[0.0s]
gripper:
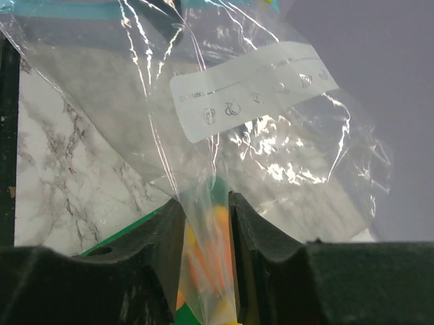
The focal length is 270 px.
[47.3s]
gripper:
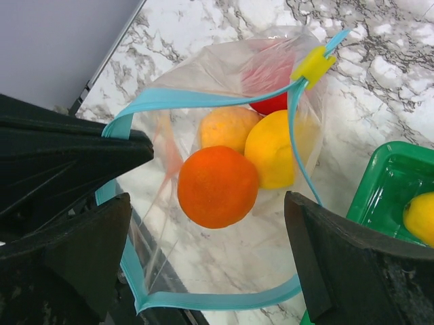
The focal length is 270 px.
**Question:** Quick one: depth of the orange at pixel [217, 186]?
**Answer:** Approx. 8.7 inches

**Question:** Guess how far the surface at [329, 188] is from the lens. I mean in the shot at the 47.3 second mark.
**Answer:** Approx. 11.6 inches

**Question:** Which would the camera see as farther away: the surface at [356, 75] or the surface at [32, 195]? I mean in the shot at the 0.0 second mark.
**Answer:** The surface at [356, 75]

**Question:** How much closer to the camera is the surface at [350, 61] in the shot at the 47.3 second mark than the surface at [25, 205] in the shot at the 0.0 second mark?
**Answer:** 3.6 inches

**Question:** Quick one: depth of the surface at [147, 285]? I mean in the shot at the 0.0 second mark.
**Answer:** Approx. 2.5 inches

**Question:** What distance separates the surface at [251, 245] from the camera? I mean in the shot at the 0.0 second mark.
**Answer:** Approx. 3.0 inches

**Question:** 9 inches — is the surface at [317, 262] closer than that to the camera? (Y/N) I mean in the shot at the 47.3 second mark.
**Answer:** Y

